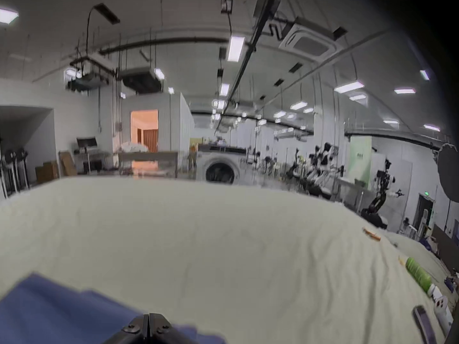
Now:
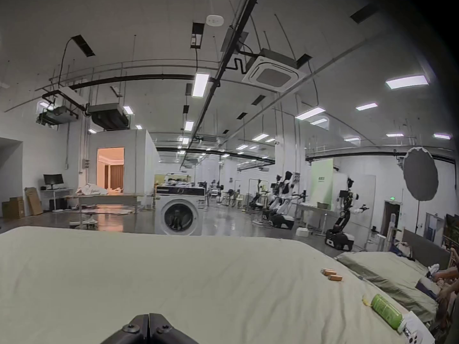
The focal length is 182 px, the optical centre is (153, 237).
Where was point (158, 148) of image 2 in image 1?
[193, 112]
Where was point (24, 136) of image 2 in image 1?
[54, 103]
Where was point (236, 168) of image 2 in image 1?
[273, 136]
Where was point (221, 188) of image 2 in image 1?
[257, 154]
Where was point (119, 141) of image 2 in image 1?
[152, 104]
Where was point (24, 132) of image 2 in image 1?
[54, 100]
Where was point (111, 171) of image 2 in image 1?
[144, 135]
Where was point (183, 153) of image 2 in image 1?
[218, 117]
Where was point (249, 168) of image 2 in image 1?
[286, 137]
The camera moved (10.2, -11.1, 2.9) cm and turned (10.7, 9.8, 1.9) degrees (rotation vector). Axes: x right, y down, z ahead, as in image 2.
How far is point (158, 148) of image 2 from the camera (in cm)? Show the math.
Match in image 1: (193, 112)
Lens distortion: too large to triangulate
Estimated depth ≈ 777.1 cm
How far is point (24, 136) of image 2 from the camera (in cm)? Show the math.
Match in image 1: (54, 103)
Lens distortion: too large to triangulate
Estimated depth ≈ 402.8 cm
